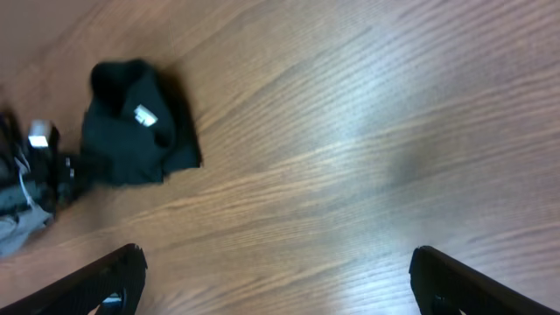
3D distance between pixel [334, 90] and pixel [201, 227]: 316 millimeters.
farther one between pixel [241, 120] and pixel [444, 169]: Pixel [241, 120].
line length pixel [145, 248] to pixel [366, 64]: 510 millimeters.
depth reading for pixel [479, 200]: 333 millimeters.
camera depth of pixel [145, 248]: 550 millimeters.
